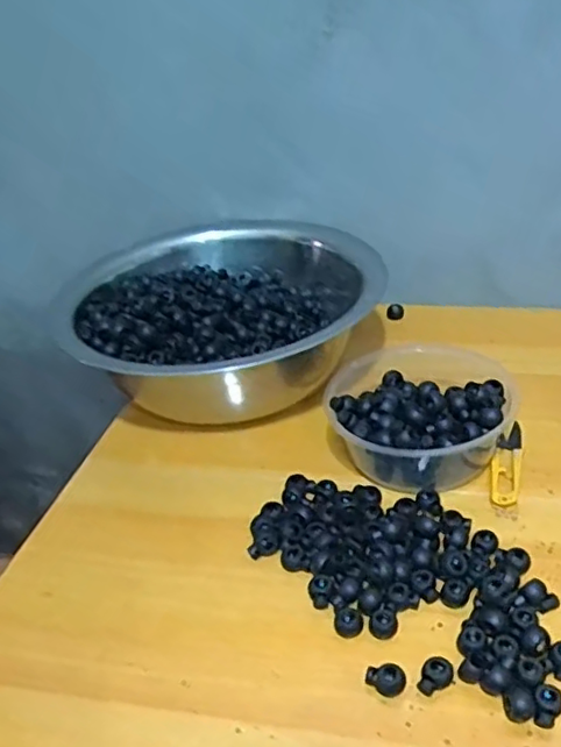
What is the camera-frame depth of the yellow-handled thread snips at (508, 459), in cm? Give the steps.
Edges: (515, 421), (506, 508)
True size across the line of sight ≈ 6.7 cm
Size in the image = √((515 - 506)² + (508 - 421)²) = 87 px
Focal length ≈ 710 px
Distance from the camera = focal length · true size / size in the image = 710 · 6.7 / 87 = 54.7 cm
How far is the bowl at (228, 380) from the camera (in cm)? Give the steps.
Edges: (55, 339), (387, 275)
True size across the line of sight ≈ 32.3 cm
Size in the image = √((387 - 55)² + (339 - 275)²) = 338 px
Distance from the camera = focal length · true size / size in the image = 710 · 32.3 / 338 = 67.8 cm
